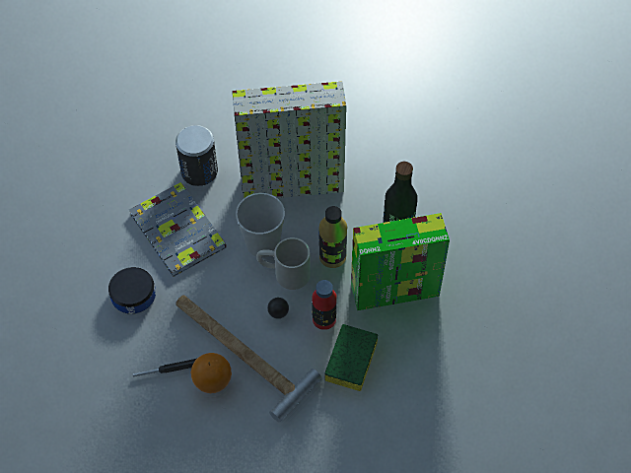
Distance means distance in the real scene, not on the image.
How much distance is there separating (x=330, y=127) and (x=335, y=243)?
213 mm

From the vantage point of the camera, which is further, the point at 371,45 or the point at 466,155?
the point at 371,45

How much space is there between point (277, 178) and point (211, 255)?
7.68 inches

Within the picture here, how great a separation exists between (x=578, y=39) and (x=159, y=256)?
1.026 meters

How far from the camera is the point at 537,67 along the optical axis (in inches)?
95.20

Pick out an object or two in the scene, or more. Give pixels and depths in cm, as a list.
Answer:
- ball (278, 307): 207.2 cm
- cup (260, 219): 217.6 cm

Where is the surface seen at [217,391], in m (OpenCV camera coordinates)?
(-0.173, 0.274, 1.998)

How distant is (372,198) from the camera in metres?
2.243

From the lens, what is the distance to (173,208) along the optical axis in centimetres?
221.5

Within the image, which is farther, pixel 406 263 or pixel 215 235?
pixel 215 235

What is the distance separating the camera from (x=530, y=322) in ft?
6.877

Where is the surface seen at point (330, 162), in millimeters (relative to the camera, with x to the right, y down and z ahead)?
(29, -142, 2159)

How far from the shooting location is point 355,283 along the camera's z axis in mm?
2069

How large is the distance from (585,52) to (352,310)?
0.809m

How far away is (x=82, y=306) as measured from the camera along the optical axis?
2.118m

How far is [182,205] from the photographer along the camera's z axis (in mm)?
2218

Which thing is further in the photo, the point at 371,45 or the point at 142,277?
the point at 371,45

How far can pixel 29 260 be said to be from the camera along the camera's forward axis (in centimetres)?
217.2
